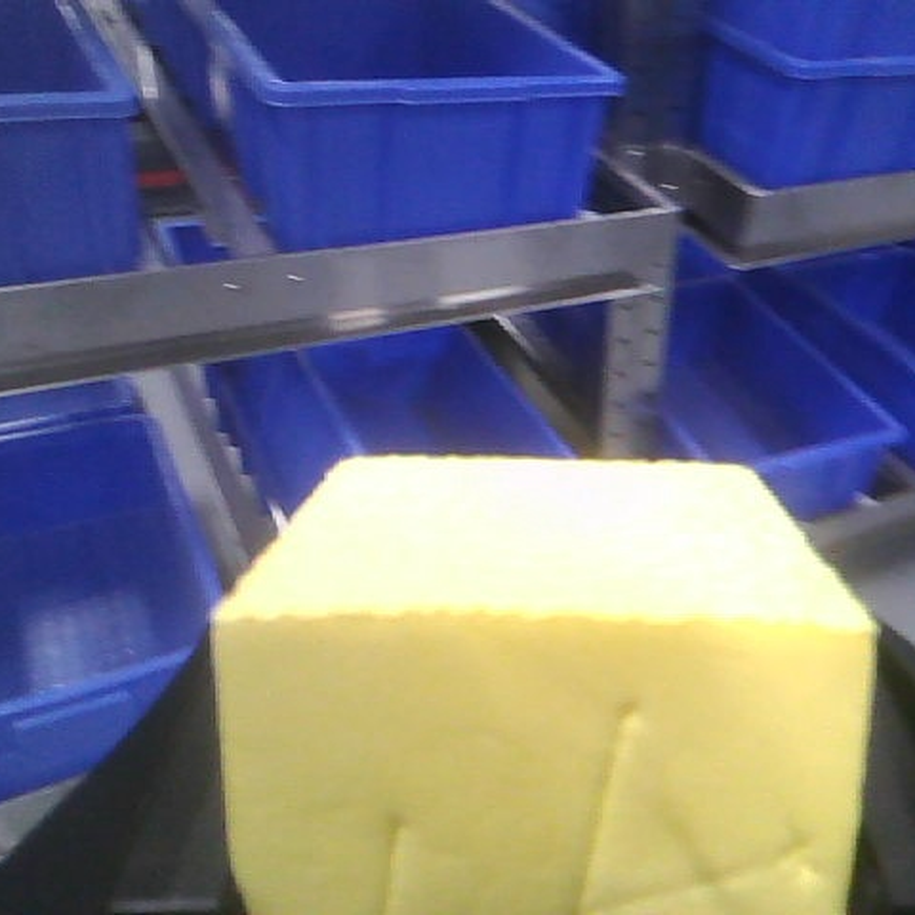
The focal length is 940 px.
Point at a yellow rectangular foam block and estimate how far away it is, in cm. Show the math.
Position in the image: (542, 668)
Endpoints: (216, 685), (874, 685)
Apparent size = 874 - 216 = 658 px
Physical size ≈ 5.6 cm
Distance = focal length × physical size / apparent size = 940 × 5.6 / 658 = 8.0 cm
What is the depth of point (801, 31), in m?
1.114
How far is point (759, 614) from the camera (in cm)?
7.9
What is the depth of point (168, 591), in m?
1.294
